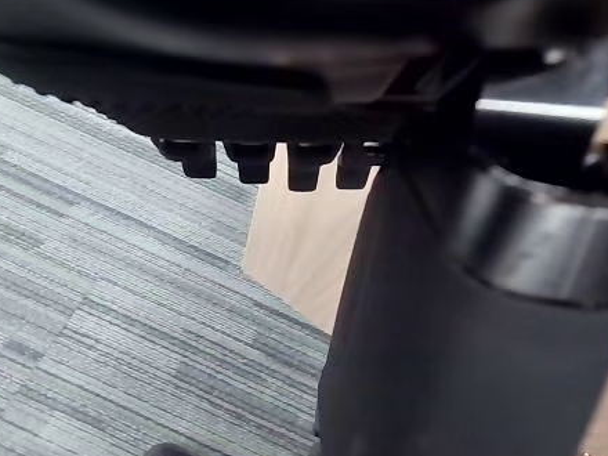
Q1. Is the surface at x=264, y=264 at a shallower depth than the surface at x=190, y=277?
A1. yes

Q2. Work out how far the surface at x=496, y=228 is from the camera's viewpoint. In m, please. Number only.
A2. 0.042

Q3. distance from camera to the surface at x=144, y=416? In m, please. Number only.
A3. 0.508

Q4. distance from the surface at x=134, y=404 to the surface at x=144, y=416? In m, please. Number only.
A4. 0.020

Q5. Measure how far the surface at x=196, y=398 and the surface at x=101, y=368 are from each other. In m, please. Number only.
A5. 0.130

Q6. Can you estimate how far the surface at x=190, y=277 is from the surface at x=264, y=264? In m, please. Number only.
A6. 0.158

